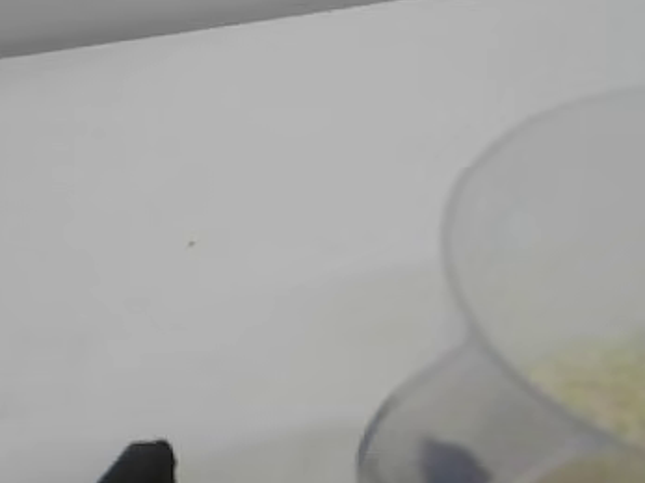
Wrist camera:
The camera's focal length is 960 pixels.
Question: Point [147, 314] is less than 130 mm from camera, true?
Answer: No.

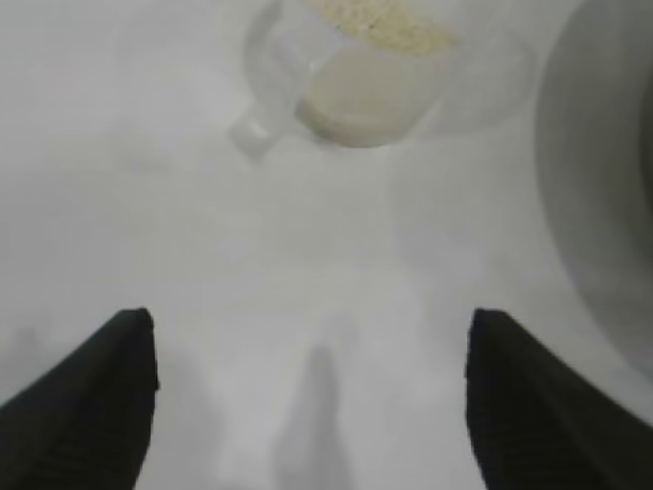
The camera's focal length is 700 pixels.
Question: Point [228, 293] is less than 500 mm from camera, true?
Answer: Yes.

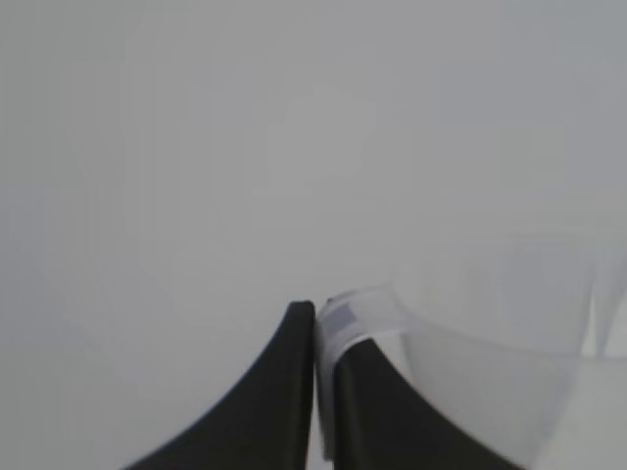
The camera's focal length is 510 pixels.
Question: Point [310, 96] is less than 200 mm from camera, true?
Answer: No.

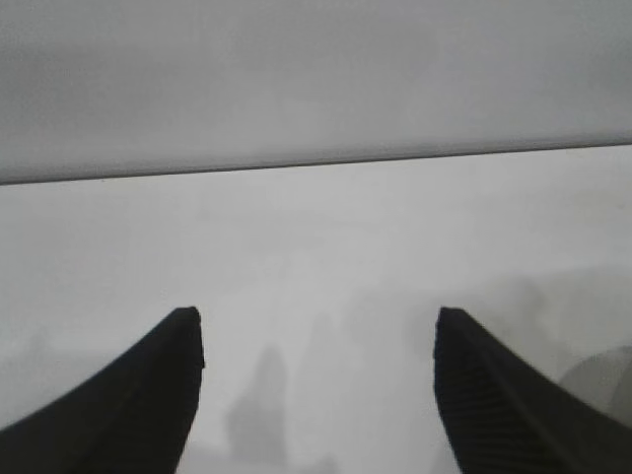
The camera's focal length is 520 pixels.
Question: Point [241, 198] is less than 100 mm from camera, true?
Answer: No.

